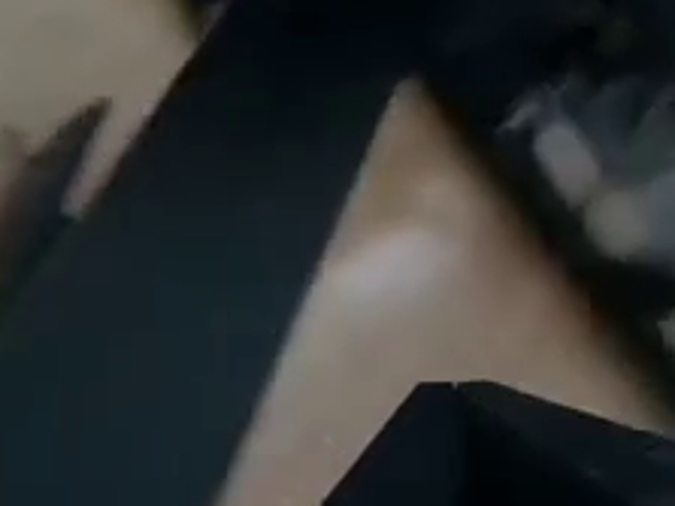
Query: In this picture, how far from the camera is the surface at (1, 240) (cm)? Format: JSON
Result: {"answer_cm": 30}
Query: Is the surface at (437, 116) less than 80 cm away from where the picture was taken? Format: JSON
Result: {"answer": true}
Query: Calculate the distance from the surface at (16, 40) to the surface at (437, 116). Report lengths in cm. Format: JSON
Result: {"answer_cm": 31}
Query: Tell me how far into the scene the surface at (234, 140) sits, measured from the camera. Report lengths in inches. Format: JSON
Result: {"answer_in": 9}
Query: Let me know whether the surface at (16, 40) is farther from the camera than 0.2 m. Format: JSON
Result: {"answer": true}
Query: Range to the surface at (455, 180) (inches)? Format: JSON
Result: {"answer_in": 23}
